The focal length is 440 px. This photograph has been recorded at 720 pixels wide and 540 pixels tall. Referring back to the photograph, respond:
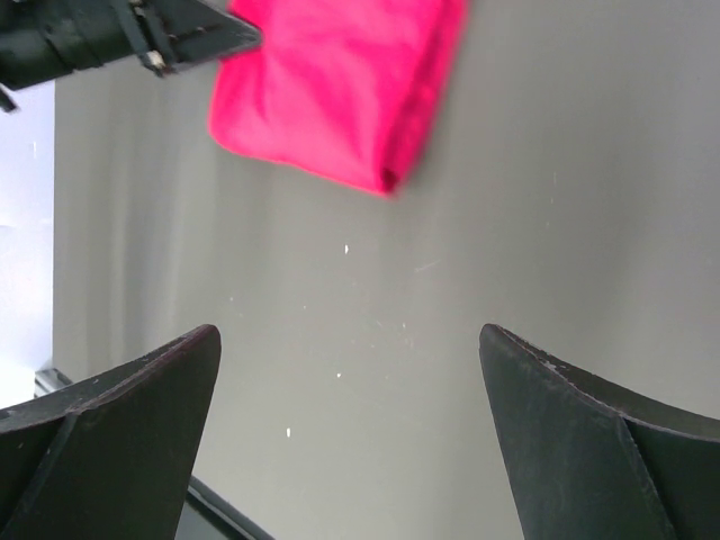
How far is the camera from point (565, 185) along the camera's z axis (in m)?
0.262

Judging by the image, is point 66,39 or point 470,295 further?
point 66,39

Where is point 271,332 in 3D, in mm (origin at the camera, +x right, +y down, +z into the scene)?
(-83, 55, 417)

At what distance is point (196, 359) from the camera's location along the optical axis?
0.126m

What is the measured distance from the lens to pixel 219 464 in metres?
0.480

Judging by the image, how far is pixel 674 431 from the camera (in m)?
0.067

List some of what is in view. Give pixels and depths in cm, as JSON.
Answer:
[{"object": "pink shirt", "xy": [336, 84], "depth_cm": 31.5}]

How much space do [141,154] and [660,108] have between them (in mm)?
523

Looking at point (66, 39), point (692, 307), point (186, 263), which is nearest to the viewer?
point (692, 307)

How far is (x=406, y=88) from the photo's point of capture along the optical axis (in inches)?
11.29

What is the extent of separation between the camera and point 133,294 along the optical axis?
563 millimetres

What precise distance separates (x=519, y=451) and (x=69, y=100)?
76.0cm

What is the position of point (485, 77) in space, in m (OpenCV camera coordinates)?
(0.082, -0.128, 0.285)

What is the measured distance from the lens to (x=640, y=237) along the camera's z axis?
24.1 centimetres

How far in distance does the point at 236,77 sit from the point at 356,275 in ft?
0.671

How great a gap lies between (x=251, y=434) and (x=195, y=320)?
14.0 centimetres

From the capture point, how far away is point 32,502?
0.063 meters
